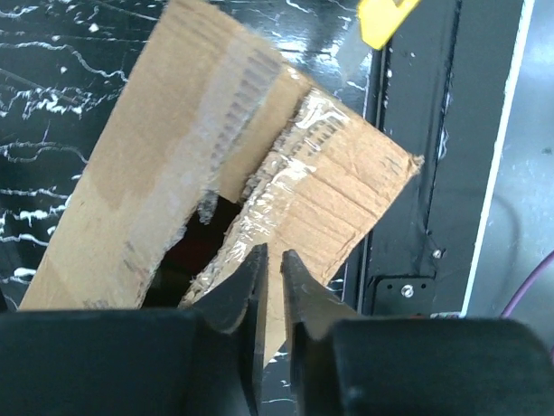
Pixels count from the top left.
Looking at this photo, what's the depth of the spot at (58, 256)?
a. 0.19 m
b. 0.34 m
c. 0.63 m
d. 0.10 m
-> a
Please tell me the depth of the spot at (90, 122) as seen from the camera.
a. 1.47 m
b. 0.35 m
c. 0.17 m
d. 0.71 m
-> b
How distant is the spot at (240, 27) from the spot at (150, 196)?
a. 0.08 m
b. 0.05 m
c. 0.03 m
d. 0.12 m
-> a
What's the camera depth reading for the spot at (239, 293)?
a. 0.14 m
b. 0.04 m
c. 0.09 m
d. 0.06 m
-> c
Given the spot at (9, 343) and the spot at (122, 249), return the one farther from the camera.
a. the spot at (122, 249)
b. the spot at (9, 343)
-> a
